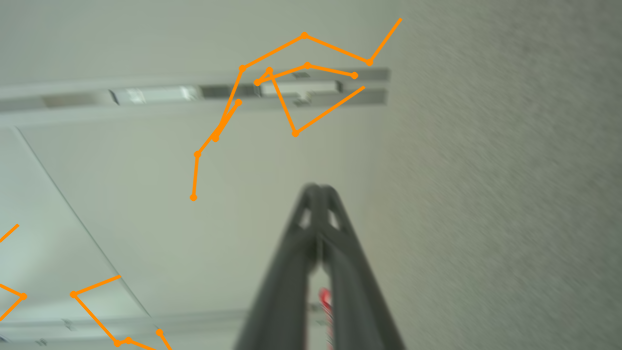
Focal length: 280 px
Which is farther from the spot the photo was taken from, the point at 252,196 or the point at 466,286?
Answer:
point at 252,196
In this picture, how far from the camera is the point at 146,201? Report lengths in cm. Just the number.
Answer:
86.2
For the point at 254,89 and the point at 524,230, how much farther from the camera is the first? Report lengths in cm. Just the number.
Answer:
55.0
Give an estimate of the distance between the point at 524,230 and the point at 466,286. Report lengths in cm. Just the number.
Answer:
7.9
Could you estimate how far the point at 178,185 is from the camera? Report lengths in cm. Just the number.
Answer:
84.0
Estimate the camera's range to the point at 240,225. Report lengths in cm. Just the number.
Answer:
94.7
